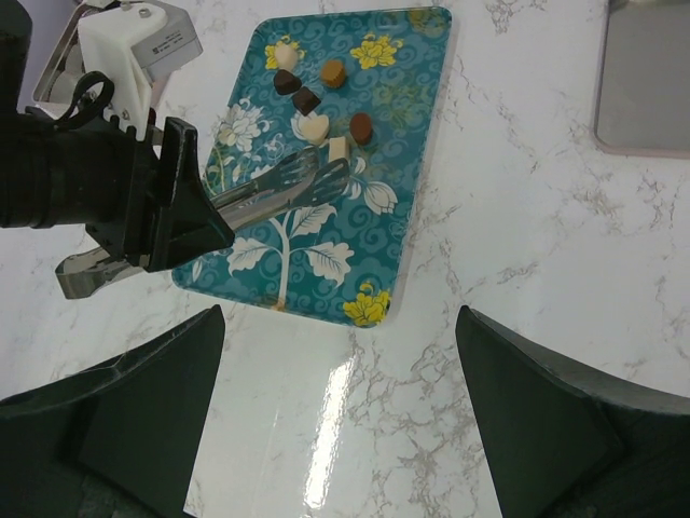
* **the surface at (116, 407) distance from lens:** 81 mm
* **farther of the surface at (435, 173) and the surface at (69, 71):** the surface at (69, 71)
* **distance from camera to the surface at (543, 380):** 85 mm
